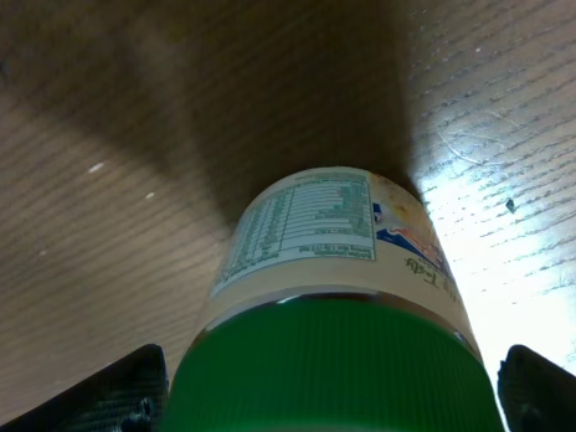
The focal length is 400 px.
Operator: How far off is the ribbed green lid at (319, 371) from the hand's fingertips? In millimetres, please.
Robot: The gap from the gripper tips to the ribbed green lid at (319, 371) is around 40 mm.
